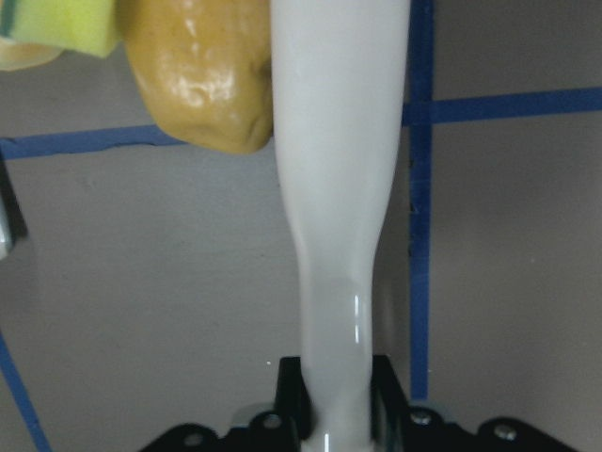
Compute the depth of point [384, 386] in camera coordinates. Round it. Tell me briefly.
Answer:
Around 13 centimetres.
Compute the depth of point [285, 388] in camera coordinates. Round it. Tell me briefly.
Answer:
Around 13 centimetres.
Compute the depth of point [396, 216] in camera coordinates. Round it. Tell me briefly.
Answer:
Around 21 centimetres.
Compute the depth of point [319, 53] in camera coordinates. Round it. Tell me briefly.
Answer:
Around 12 centimetres.
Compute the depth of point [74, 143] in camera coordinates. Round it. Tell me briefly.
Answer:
Around 20 centimetres.
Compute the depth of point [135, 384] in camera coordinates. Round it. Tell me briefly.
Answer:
Around 25 centimetres.
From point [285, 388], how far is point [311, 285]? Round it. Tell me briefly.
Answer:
Best guess: 3 centimetres.
